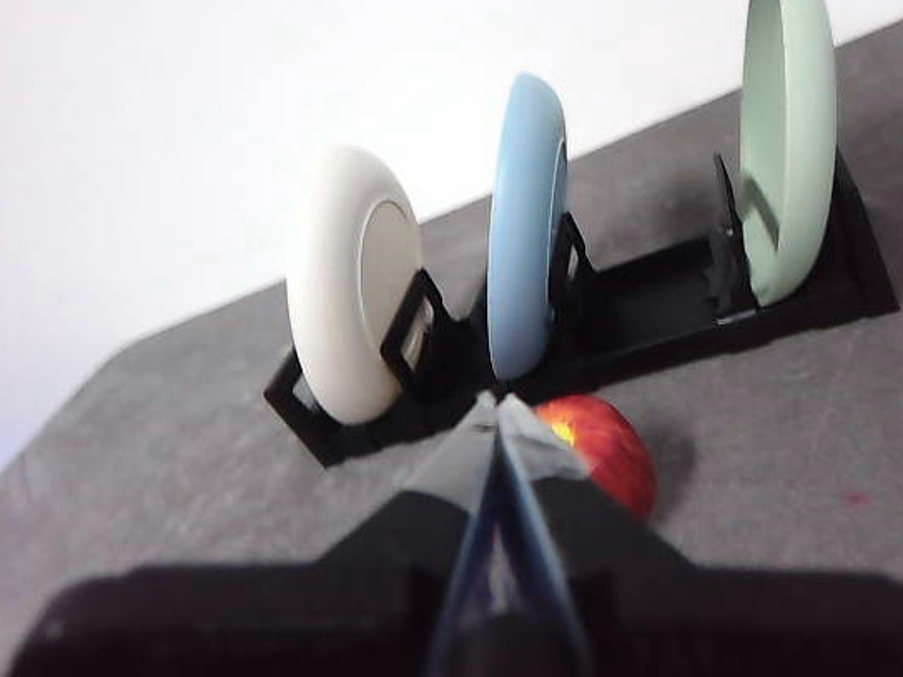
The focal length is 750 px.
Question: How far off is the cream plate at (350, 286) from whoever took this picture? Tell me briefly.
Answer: The depth is 46.0 cm.

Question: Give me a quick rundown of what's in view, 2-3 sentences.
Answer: Three dishes, one cream, one blue and one pale green, stand upright in a black rack on a grey surface. A red, apple-like fruit with a yellow patch sits in front of the rack, partly behind the gripper tips. The background is plain white.

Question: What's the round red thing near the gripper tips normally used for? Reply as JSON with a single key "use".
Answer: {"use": "eating"}

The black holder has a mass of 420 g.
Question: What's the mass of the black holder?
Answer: The black holder has a mass of 420 g.

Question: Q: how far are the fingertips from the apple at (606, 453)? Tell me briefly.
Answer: The fingertips are 22.1 cm from the apple at (606, 453).

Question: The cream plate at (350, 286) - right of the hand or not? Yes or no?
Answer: No.

